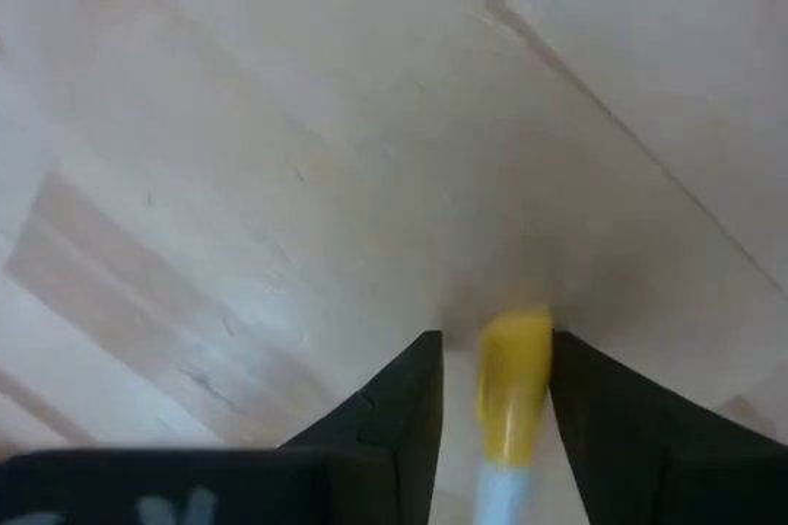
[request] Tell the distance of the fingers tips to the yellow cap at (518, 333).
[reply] 1.9 cm away.
